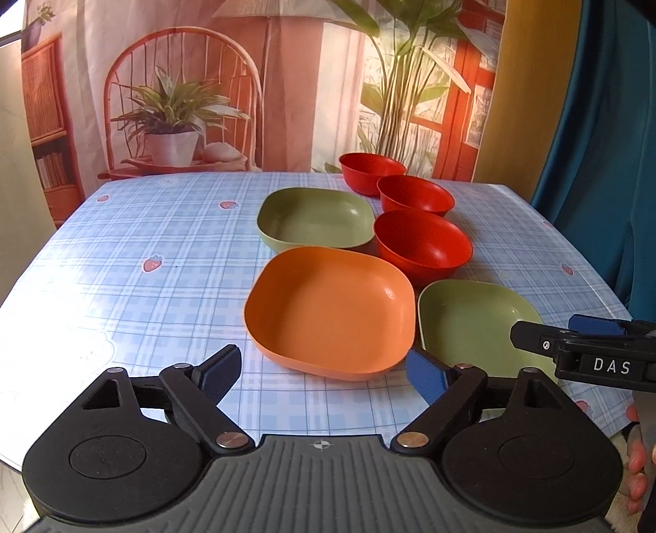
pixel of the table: (143, 247)
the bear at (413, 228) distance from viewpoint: Bear not visible
